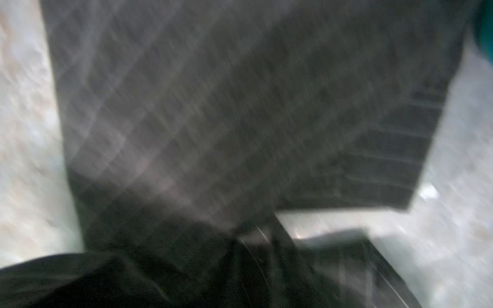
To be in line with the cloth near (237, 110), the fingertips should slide 0.6 cm left.
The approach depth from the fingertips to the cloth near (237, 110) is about 1.8 cm.
